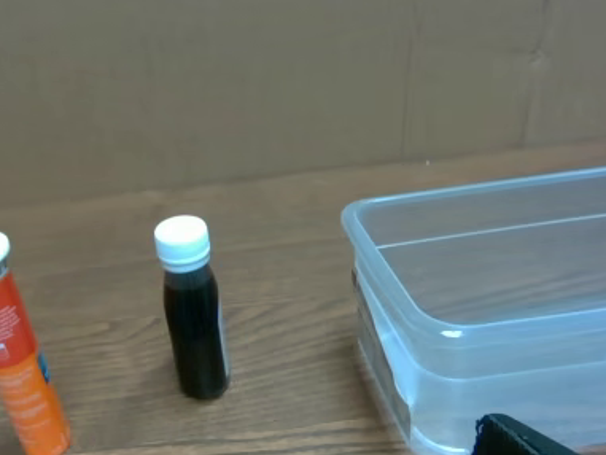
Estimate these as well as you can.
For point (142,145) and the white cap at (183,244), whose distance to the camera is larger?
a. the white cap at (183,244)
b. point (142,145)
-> b.
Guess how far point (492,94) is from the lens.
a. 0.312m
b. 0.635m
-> b.
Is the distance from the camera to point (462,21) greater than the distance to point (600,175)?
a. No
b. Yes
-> b.
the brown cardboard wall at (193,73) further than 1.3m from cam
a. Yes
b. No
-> b.
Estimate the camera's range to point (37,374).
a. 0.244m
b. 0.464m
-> a.
